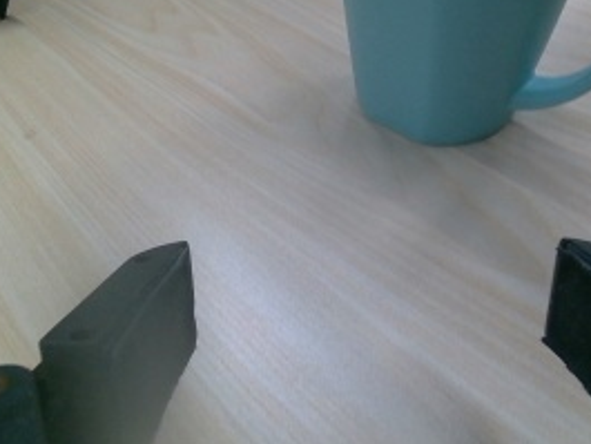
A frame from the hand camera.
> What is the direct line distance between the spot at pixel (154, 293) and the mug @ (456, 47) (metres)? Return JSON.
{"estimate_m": 0.131}
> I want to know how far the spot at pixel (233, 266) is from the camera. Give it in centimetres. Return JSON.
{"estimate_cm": 17.0}
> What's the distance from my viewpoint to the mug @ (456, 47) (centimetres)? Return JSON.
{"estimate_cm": 16.0}
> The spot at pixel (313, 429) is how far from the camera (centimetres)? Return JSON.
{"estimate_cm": 13.2}
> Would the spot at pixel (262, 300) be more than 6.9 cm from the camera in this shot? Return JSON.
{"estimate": true}
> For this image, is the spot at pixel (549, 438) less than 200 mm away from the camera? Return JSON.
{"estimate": true}
